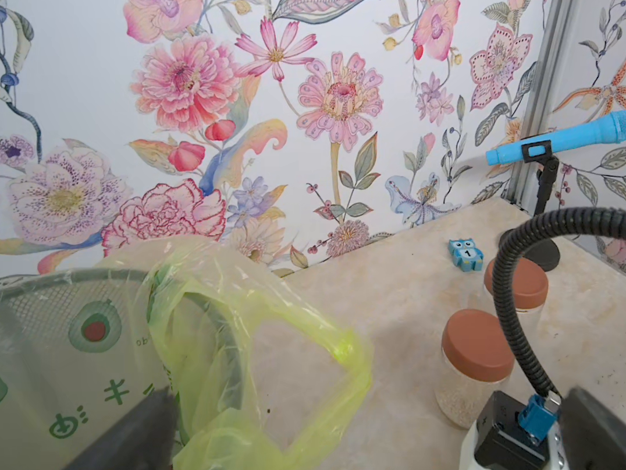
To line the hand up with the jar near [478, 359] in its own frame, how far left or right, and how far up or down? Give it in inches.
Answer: Shift 4.6 inches to the right and 10.1 inches down.
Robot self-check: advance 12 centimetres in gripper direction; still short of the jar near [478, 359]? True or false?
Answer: True
